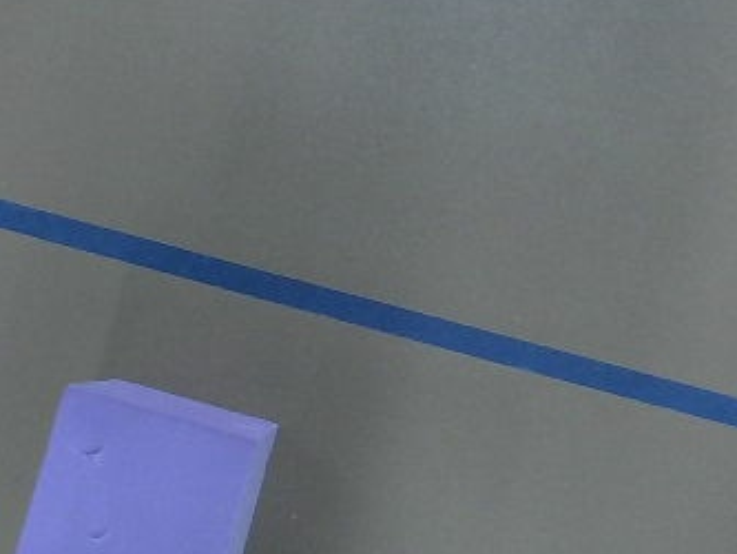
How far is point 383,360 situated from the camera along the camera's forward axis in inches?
14.36

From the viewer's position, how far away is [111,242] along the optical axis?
36.8cm

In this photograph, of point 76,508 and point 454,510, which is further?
point 454,510

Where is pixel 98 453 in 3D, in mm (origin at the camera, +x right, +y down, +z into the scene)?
(-81, 53, 303)

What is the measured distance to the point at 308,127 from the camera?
0.370 m

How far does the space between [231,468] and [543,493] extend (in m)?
0.120

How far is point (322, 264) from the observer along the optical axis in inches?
14.45

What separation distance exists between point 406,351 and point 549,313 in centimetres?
5.3

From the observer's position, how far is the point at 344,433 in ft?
1.192

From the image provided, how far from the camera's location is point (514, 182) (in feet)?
1.209

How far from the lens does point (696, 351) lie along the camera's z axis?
14.35 inches

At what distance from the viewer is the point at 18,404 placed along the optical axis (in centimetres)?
36.4

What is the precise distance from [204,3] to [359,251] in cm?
10.7

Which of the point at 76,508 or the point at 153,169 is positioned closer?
the point at 76,508

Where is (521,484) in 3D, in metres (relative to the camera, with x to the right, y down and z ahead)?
(0.054, 0.074, 0.362)

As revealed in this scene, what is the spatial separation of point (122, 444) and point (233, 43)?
0.153 meters

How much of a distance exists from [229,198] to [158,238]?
29 millimetres

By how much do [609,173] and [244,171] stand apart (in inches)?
5.17

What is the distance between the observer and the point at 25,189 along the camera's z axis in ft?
1.211

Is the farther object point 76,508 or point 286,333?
point 286,333

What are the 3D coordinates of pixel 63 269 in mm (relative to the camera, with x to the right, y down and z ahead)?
(-110, -3, 367)
